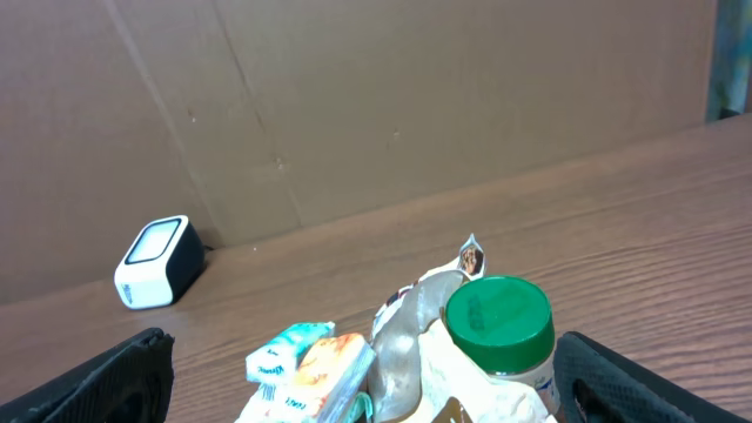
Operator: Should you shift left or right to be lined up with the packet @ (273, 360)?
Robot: Left.
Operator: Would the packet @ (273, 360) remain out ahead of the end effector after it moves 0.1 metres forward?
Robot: Yes.
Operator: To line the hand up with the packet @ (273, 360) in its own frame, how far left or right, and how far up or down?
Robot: 0.082 metres left, 0.169 metres down.
